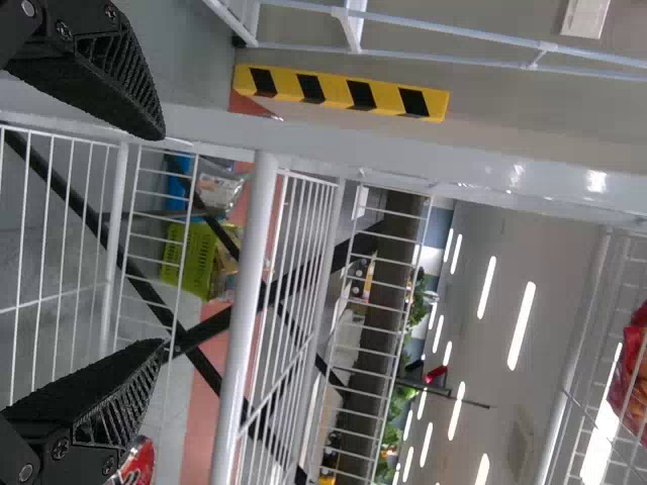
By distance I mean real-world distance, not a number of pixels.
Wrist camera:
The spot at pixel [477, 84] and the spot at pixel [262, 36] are 0.78m apart.
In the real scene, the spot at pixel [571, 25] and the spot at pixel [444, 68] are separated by 0.40m, point to point.
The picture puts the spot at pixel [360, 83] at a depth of 1.40m.
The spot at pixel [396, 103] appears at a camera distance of 1.38m.
